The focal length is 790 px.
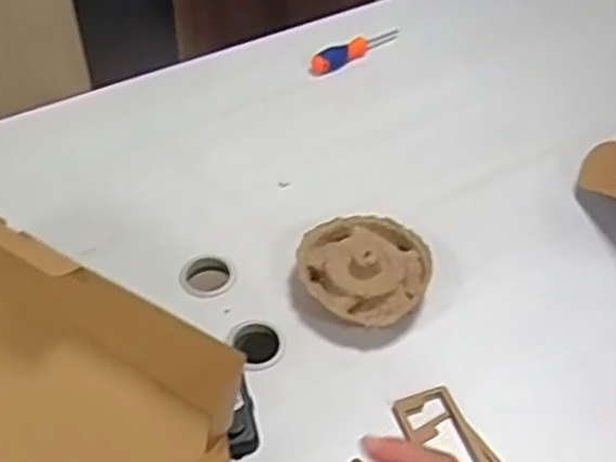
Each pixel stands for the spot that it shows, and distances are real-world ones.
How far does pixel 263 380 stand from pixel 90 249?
0.996 ft

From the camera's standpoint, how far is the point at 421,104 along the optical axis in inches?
47.35

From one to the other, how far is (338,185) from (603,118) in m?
0.406

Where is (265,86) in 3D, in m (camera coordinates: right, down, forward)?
(-0.066, -0.226, 1.237)

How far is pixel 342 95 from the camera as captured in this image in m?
1.220

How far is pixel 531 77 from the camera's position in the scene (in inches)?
48.85

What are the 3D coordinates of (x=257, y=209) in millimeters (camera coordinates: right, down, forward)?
(-68, -28, 1069)

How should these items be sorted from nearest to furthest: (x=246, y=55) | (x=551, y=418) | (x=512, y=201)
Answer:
(x=551, y=418) → (x=512, y=201) → (x=246, y=55)

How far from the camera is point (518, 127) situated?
3.763ft

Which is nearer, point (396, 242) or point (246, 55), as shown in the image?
point (396, 242)

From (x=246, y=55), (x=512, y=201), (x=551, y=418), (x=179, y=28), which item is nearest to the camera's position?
(x=551, y=418)

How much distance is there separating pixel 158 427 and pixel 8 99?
1.342 m

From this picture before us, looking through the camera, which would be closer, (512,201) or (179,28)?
(512,201)

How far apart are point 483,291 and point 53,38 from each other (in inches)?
49.18

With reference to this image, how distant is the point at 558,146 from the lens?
43.34 inches

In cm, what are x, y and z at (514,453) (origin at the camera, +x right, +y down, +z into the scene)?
(25.4, 27.5, 96.4)

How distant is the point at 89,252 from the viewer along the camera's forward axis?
1.009m

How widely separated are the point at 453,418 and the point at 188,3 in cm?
149.4

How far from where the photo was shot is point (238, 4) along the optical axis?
2.032 m

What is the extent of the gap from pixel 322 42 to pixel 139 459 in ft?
2.631

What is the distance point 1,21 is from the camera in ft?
5.685

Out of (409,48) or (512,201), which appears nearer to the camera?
(512,201)

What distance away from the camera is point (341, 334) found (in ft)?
2.964
